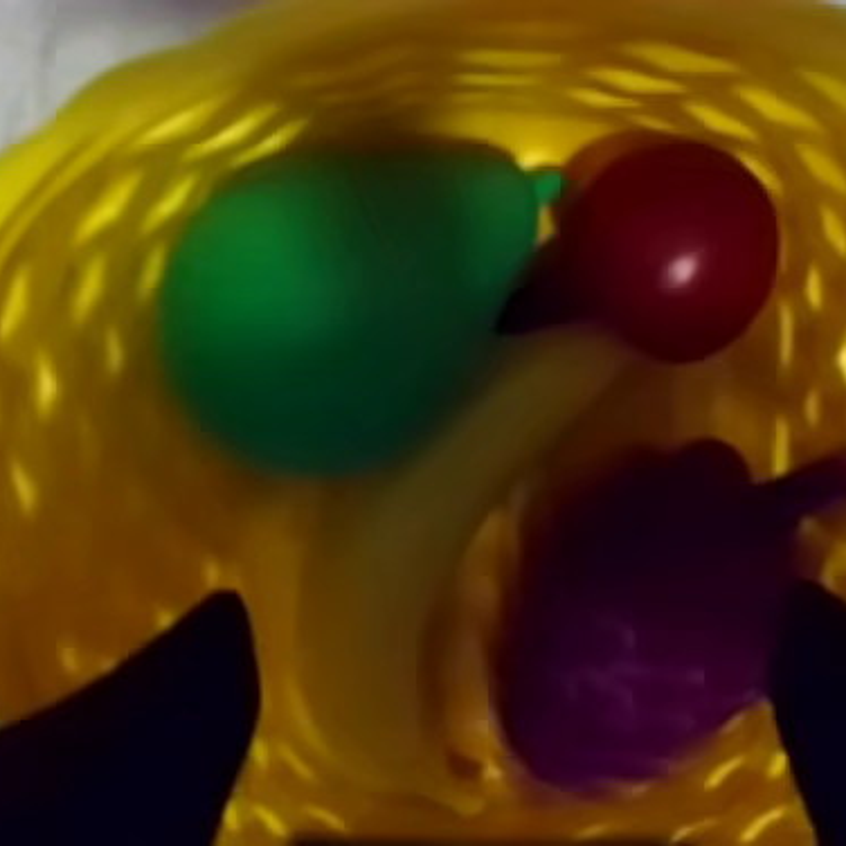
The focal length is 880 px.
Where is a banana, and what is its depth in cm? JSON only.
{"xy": [442, 507], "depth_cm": 19.0}
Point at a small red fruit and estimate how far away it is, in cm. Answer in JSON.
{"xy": [680, 244], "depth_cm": 17.0}
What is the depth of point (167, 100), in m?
0.096
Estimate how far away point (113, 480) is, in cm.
14.5
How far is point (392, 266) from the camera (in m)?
0.148
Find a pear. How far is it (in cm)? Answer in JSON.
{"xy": [334, 293], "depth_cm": 14.4}
